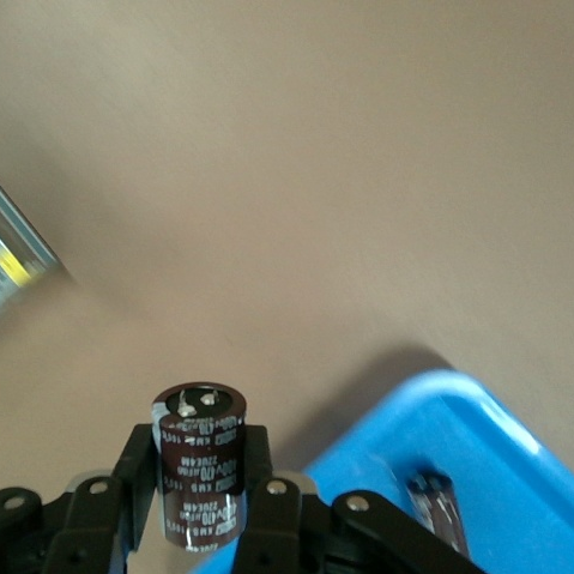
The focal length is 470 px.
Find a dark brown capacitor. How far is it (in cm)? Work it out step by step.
Position in the image: (200, 420)
Opposite edges: (199, 382), (199, 551)
Size in pixels = 551 - 382 = 169 px
Real size: about 5.2 cm
Depth = focal length * real size / size in pixels = 470 * 5.2 / 169 = 14.5 cm
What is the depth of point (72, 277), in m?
0.32
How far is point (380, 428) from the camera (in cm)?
28.9
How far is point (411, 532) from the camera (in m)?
0.10
